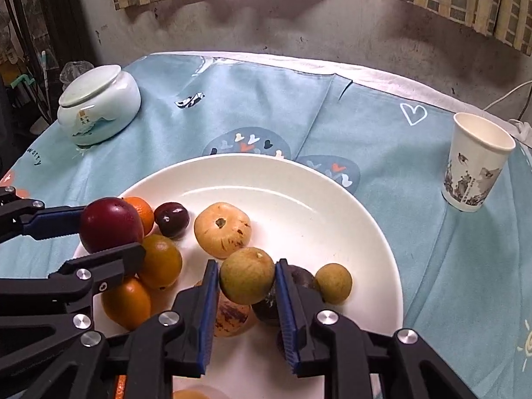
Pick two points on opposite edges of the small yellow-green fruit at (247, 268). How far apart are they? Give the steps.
True size ≈ 2.6 cm
Edge pixels: (247, 247), (247, 305)
Size in the image = 305 - 247 = 58 px
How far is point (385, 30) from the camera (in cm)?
63.1
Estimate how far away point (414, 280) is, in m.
0.178
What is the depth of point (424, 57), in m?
0.629
